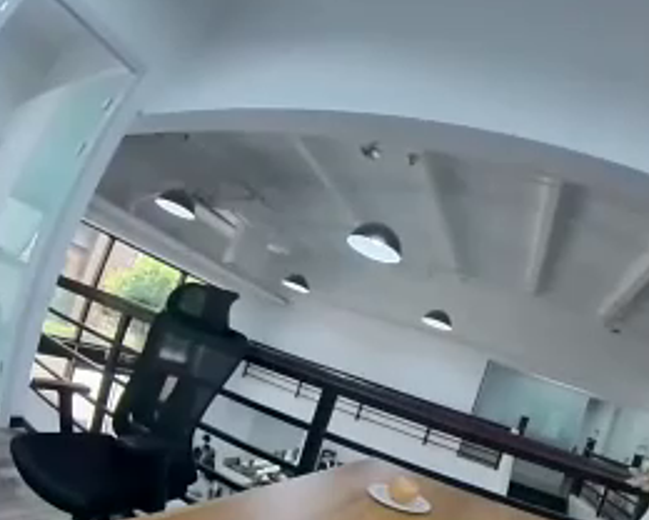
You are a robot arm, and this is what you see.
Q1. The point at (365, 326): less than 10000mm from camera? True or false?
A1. True

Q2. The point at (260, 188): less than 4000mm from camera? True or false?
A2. False

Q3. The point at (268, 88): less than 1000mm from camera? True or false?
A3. False

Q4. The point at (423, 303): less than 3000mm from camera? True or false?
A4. False

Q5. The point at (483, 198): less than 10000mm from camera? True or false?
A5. True

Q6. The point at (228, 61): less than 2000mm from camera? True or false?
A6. False

